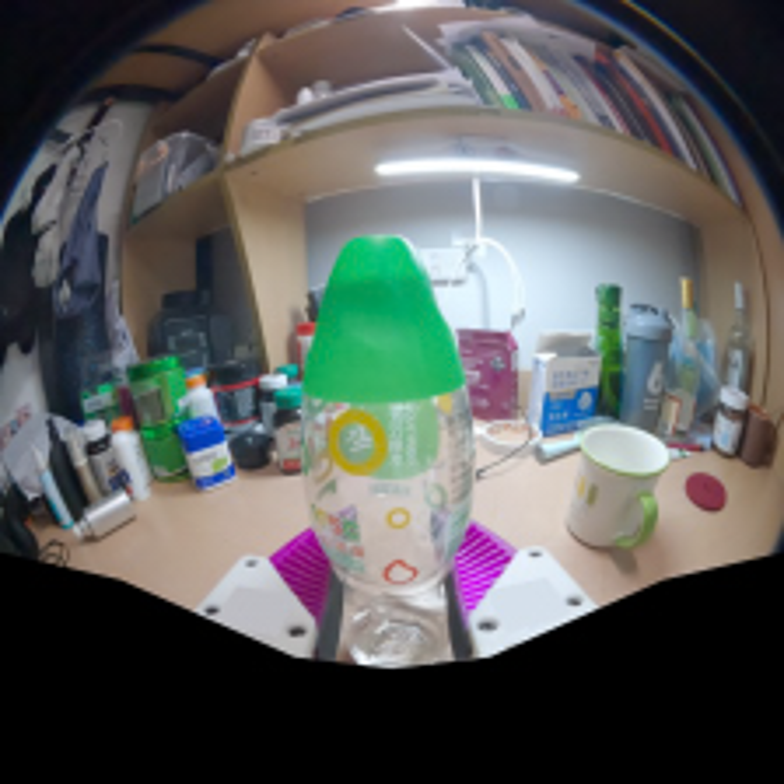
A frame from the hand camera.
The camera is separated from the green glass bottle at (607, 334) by 427 millimeters.
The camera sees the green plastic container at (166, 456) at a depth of 332 millimeters.
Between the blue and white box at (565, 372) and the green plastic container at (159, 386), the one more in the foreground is the green plastic container.
